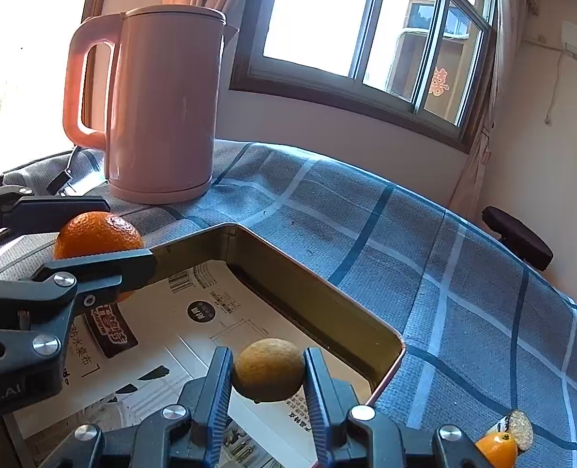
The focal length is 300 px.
Which one is less deep in the scene, the spot at 492,112 or the spot at 55,188? Use a full sentence.
Looking at the spot at 492,112 and the spot at 55,188, the camera sits closer to the spot at 55,188.
Please report the distance between the lens and the spot at 204,50. Use a full sentence.
The z-distance from the camera to the spot at 204,50 is 26.3 cm.
Guess how far the spot at 331,266 is from the lens. Use a full sentence.
The z-distance from the camera to the spot at 331,266 is 27.5 cm.
Looking at this photo, what's the depth of the spot at 393,63? Use a full sentence.
From the lens, the spot at 393,63 is about 136.0 cm away.
Depth of the spot at 326,319 from the viewer? Use a full sentence.
The camera sees the spot at 326,319 at a depth of 18.1 cm.
